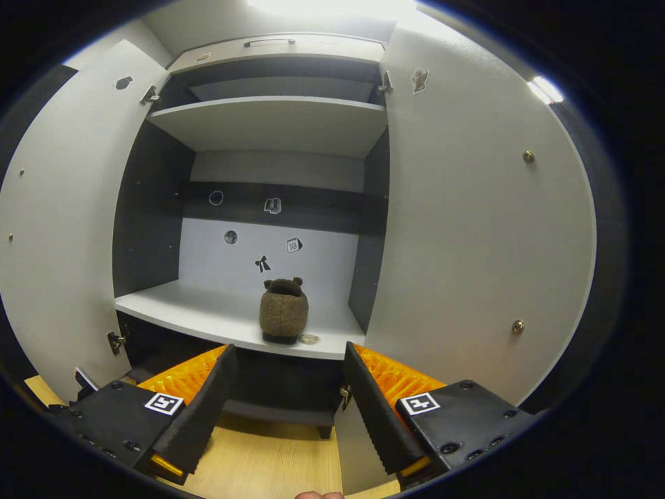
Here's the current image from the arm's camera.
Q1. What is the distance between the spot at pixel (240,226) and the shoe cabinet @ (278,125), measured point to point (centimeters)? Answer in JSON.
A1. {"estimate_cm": 30.7}

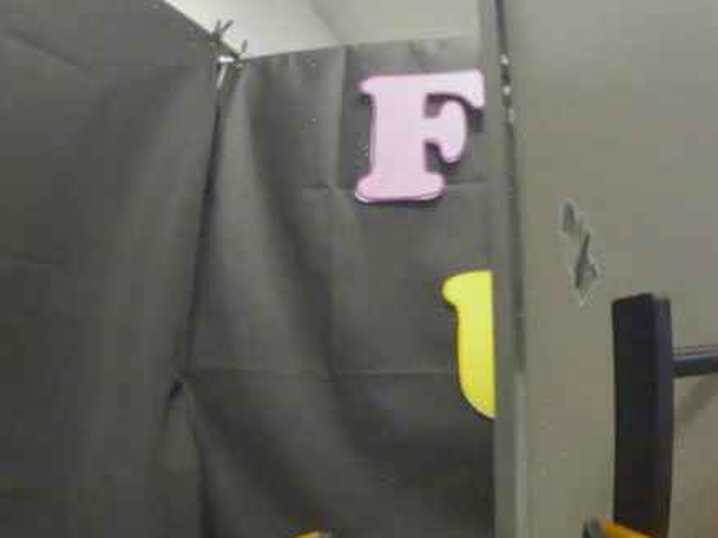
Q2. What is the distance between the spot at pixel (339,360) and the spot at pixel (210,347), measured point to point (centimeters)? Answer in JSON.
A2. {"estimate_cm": 28.1}

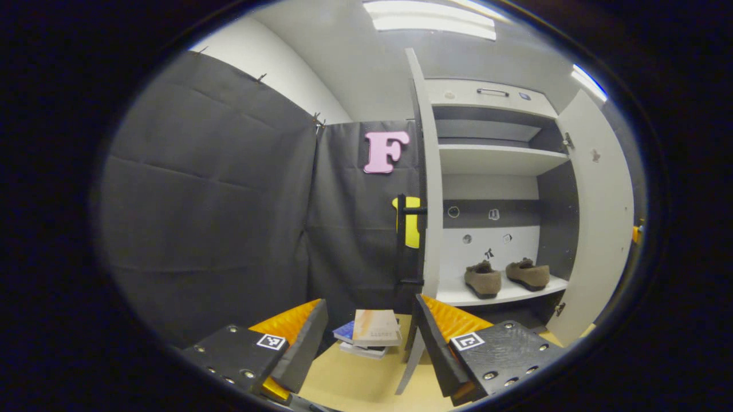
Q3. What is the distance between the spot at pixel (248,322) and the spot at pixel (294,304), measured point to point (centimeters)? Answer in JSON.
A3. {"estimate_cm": 33.7}

